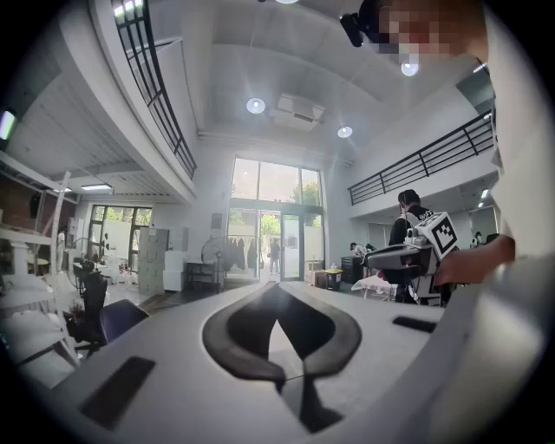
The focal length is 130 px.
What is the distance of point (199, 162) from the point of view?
3.809 m

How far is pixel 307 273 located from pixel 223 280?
2664 millimetres

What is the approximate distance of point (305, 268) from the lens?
14.356ft

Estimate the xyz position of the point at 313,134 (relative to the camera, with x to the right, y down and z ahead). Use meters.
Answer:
(1.573, -3.468, 4.631)

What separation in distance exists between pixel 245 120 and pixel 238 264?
4.897 meters

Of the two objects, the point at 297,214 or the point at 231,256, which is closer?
the point at 231,256

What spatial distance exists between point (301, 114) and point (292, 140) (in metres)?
1.452

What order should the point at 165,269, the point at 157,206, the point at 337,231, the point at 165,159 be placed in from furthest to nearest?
the point at 337,231, the point at 157,206, the point at 165,269, the point at 165,159

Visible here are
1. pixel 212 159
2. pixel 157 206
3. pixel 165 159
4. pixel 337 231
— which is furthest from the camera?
pixel 337 231

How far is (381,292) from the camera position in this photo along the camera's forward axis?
1231 millimetres

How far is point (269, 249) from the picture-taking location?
4.287 meters

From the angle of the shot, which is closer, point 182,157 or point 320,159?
point 182,157

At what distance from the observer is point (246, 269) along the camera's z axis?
385.0 cm

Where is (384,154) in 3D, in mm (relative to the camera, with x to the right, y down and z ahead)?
(3948, -2354, 3575)

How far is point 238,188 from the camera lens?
428.6 centimetres

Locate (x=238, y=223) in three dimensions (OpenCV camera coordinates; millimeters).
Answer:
(-1152, 103, 4111)

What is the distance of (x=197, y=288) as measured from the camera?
9.372ft

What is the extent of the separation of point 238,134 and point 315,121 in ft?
8.671

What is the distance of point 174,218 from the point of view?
10.932 ft

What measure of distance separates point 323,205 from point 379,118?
13.468 feet

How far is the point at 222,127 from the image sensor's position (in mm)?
3949

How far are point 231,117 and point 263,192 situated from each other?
3002mm
